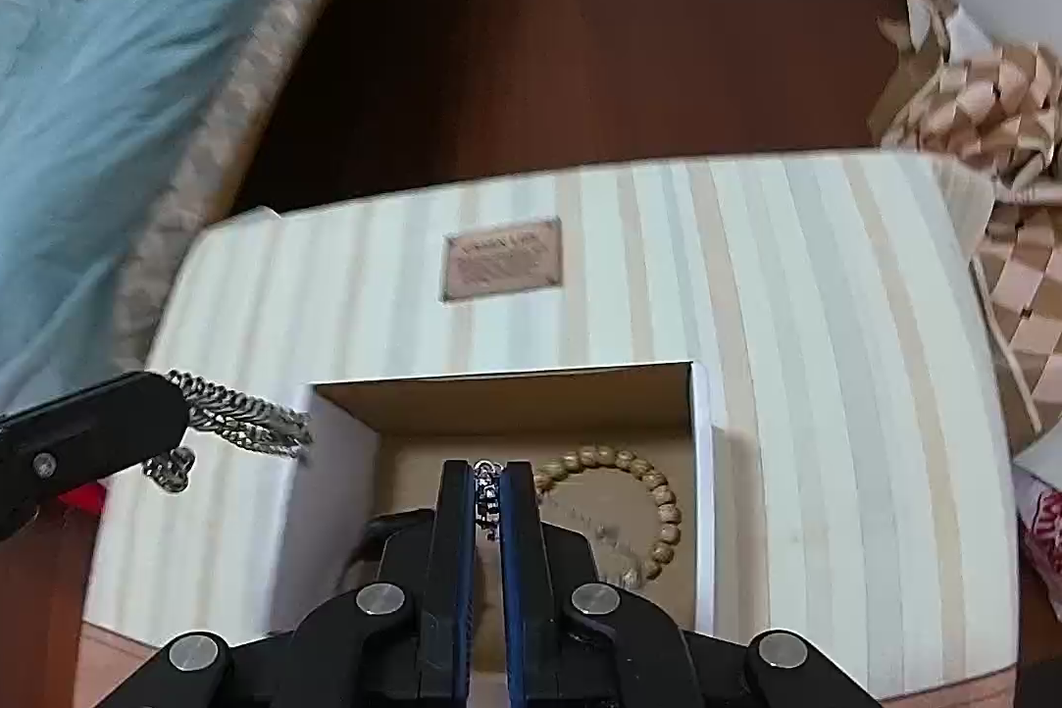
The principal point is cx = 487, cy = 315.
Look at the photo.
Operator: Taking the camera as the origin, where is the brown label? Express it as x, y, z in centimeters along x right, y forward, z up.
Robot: 1.7, 35.6, 4.0
